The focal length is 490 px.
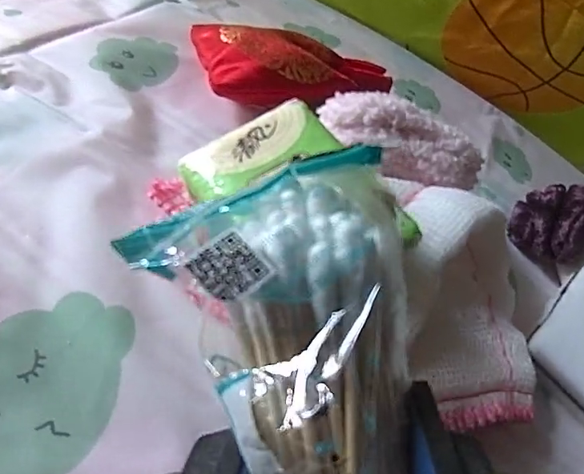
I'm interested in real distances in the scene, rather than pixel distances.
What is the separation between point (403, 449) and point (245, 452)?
0.035 metres

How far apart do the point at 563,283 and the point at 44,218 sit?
26.0 centimetres

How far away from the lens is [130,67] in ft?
0.774

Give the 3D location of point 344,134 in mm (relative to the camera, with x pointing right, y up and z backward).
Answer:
(20, 40, -186)

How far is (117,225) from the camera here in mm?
163

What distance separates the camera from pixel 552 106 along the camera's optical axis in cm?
38.7

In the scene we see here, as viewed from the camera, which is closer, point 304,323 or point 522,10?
point 304,323

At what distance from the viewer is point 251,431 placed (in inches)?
3.38

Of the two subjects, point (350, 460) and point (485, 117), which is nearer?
point (350, 460)

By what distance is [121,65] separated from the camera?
0.233 m

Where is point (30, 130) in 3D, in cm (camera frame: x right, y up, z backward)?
(-10.8, 4.5, -17.8)

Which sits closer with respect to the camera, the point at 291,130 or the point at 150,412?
the point at 150,412

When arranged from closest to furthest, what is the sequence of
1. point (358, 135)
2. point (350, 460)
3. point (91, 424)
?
point (350, 460)
point (91, 424)
point (358, 135)

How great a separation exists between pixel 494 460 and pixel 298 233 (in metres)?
0.122

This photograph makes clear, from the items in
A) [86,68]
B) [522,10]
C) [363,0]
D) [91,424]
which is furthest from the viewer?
[363,0]

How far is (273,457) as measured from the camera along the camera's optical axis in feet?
0.278

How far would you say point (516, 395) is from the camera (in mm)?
157

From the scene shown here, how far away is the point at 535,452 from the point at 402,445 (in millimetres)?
104

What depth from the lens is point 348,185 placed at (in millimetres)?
105

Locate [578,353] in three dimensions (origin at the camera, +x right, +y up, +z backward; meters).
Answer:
(0.117, -0.047, -0.171)

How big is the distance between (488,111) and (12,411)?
421 millimetres

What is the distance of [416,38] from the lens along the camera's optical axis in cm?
40.3

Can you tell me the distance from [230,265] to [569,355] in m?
0.154
